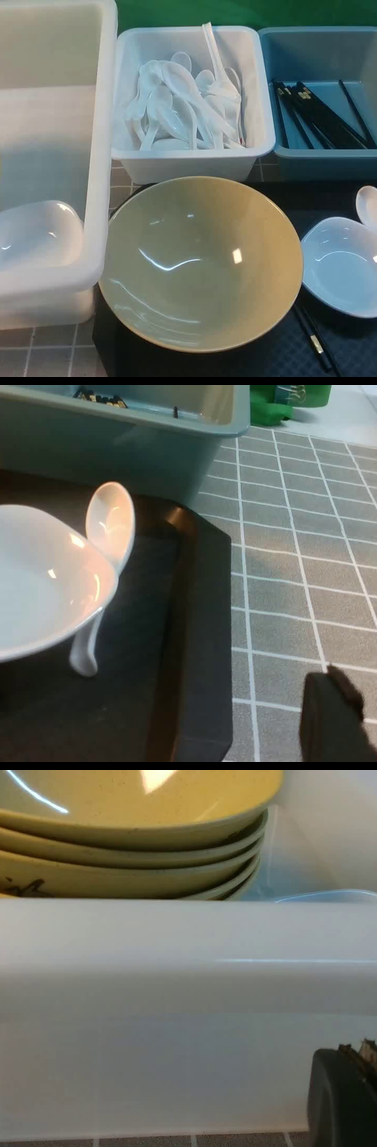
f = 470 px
Q: What's the straight distance from point column 79, row 823 over to point column 250, row 818 in cm? Tell me briefly.
A: They're about 8.1 cm apart.
Q: Point column 329, row 884 is how far from the camera in cm? Tell me briefly.
A: Close to 45.2 cm.
Q: Looking at this photo, would you say point column 354, row 1090 is nearer to the camera than point column 109, row 867?
A: Yes
Q: How far does the camera sit from point column 131, row 858 in cm? Tell me briefly.
A: Its depth is about 18.7 cm.
Q: Find the real distance, not the image one, between point column 109, row 867 and point column 131, row 858. In cm, please. Tell me briefly.
A: I'd say 1.0 cm.
Q: how far point column 329, row 884 from point column 354, row 1090
In cm, please. Tell me briefly.
A: About 39.0 cm, straight-line.
Q: Please identify which of point column 205, row 796 and point column 250, row 818 is nearest the camera. Tell me briefly.
A: That's point column 250, row 818.
